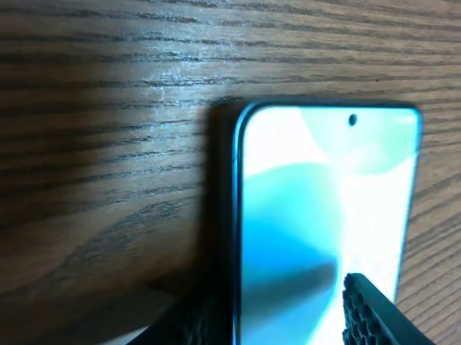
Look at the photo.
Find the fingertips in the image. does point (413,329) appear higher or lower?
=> lower
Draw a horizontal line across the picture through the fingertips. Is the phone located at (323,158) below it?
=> no
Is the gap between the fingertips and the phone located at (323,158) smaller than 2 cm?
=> no
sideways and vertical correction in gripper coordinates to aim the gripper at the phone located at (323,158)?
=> right: 1.5 cm, then up: 3.6 cm
